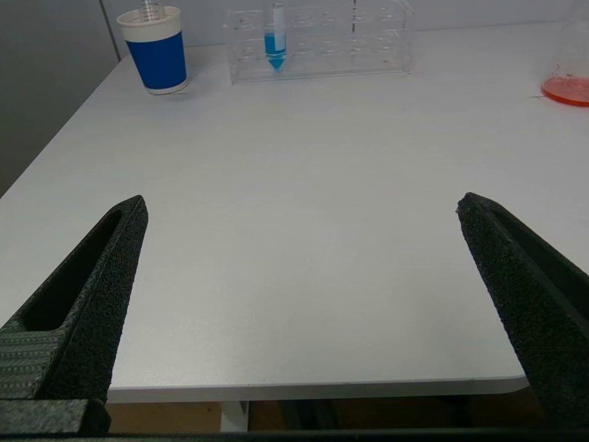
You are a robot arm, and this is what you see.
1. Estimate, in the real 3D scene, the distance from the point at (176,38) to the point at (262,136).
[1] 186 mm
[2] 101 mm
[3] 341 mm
1
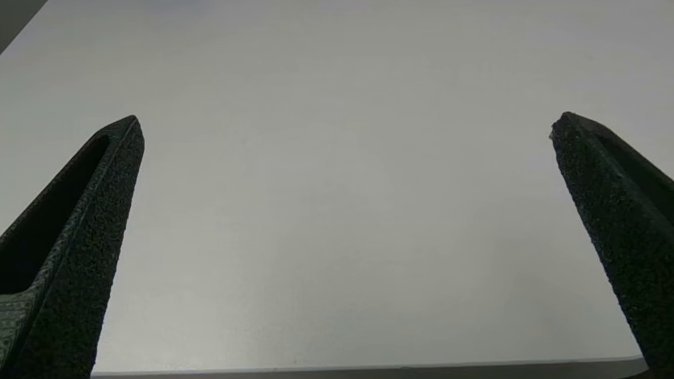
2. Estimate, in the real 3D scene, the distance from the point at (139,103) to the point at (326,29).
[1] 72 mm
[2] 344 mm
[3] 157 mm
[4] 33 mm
3
